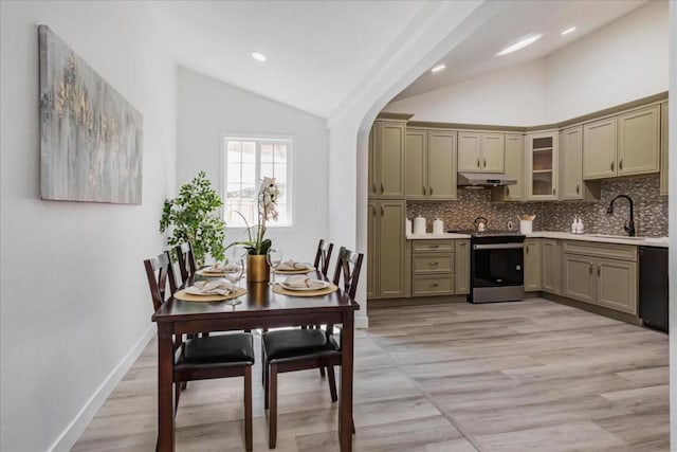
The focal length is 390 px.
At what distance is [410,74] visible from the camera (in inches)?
121

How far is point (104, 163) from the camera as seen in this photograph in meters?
2.44

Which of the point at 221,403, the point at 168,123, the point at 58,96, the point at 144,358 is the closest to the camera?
the point at 58,96

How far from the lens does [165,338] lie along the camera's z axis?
176 cm

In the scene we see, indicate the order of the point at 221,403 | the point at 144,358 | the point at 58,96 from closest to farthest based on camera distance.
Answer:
the point at 58,96 → the point at 221,403 → the point at 144,358

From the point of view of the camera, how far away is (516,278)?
533 centimetres

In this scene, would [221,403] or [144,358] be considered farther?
[144,358]

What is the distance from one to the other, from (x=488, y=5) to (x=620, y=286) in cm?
370

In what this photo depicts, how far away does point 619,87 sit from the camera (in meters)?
4.91

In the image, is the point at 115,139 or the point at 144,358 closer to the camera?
the point at 115,139

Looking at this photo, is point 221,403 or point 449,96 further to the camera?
point 449,96

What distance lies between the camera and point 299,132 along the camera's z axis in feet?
18.5

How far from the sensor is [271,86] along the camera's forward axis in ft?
16.4

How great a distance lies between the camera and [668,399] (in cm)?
253

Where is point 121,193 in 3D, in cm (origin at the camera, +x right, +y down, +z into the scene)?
(-156, -23, 279)

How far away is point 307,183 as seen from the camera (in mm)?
5660

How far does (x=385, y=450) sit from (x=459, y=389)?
939 mm

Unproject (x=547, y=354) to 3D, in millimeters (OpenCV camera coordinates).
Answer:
(1825, 1118, 3402)

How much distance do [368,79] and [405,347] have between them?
255 centimetres

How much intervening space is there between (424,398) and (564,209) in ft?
14.8

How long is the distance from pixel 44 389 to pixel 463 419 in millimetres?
2198

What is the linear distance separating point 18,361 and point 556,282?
18.4 feet

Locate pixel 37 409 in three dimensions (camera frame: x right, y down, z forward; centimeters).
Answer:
(-133, 81, 173)
